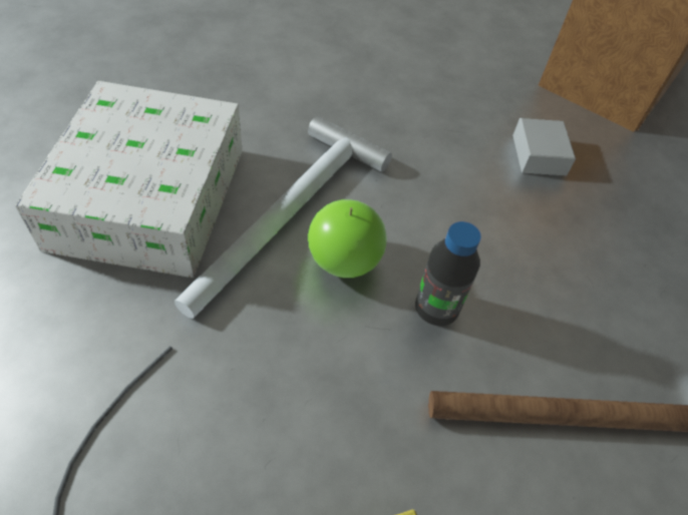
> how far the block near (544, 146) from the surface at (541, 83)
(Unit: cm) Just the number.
17.6
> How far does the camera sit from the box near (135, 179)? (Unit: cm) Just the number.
60.7
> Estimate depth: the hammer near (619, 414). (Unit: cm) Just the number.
54.6
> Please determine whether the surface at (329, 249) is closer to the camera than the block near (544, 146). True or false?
true
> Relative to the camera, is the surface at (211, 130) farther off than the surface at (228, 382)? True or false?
true
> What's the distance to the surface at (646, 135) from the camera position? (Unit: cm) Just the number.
82.8
